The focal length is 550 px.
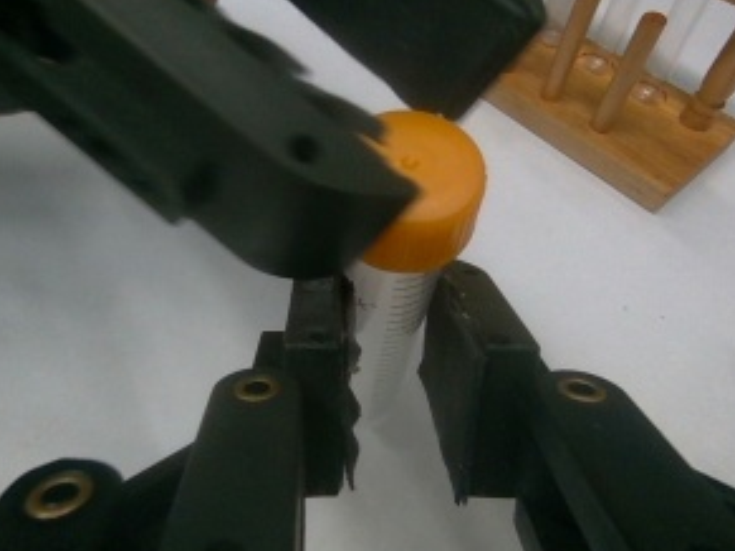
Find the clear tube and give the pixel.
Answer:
(392, 319)

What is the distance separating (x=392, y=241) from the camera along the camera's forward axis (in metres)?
0.061

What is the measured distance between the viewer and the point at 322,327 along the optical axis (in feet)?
0.252

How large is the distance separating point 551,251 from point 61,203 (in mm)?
226

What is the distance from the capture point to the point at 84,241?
0.238m

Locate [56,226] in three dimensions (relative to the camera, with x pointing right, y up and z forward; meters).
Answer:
(-0.143, 0.023, 0.242)

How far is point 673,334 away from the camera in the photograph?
22.7 cm

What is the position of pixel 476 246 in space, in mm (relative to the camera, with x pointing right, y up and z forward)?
(48, 13, 247)

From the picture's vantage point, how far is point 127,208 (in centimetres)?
24.9

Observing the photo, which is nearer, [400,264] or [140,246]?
[400,264]

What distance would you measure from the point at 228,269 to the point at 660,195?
193 millimetres

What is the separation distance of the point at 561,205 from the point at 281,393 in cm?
22.2

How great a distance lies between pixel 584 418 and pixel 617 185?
227 mm

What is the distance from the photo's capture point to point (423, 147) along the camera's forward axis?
0.199 feet

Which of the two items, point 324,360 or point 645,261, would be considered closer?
point 324,360

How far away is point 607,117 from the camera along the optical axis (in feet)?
0.848

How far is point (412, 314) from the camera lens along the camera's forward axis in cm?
8.5

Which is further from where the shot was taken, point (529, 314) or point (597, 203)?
point (597, 203)
